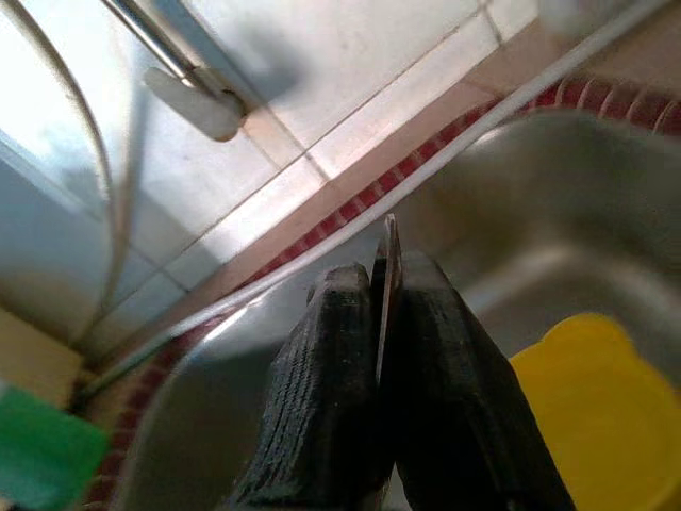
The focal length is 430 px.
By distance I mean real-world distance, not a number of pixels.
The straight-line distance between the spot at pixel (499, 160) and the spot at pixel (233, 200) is 23 centimeters.
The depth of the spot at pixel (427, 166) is 31 centimeters.
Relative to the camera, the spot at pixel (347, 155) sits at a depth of 39 centimeters.
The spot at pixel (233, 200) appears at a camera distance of 40 centimeters.
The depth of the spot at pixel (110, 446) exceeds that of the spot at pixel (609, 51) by 5 centimeters.
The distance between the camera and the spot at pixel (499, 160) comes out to 29 centimeters.
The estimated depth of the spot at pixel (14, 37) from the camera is 31 centimeters.
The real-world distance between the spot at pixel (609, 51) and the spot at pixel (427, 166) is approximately 13 centimeters.
